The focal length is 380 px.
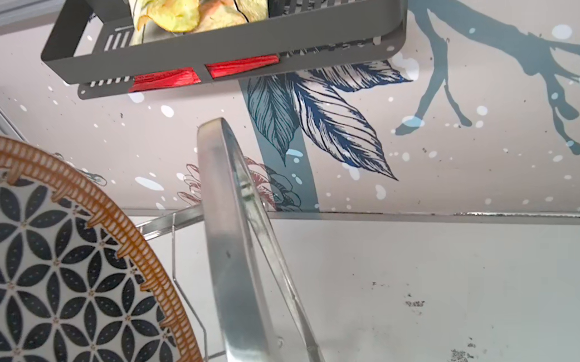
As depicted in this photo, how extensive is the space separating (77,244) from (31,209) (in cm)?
3.1

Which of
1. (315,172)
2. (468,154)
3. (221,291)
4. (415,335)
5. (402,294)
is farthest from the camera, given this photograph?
(315,172)

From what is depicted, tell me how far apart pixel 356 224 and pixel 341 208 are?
0.065 metres

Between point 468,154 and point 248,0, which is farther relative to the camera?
point 468,154

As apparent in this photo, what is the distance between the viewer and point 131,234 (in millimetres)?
211

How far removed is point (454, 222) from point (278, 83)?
34.2cm

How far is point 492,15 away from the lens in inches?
17.96

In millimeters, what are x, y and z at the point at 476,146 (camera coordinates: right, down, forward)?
(267, -44, 563)

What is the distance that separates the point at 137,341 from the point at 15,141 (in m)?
0.118

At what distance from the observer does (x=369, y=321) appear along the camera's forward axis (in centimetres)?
51.2

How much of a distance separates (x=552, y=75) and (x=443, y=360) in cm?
34.8

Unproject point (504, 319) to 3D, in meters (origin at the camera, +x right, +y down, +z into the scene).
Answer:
(0.270, 0.166, 0.475)

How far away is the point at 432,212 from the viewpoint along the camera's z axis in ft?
2.147

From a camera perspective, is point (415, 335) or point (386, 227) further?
point (386, 227)

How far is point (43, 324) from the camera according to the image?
0.513 feet

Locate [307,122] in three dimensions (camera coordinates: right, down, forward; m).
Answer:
(0.027, -0.085, 0.610)

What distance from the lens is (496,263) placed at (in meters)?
0.535

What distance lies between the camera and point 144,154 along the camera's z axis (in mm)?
746

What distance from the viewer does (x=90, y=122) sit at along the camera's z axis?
2.372ft

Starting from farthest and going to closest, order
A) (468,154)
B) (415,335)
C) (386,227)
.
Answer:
(386,227) → (468,154) → (415,335)

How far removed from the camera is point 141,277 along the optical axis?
0.214m

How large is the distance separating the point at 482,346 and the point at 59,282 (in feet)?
1.550

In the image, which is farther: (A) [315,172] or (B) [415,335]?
(A) [315,172]
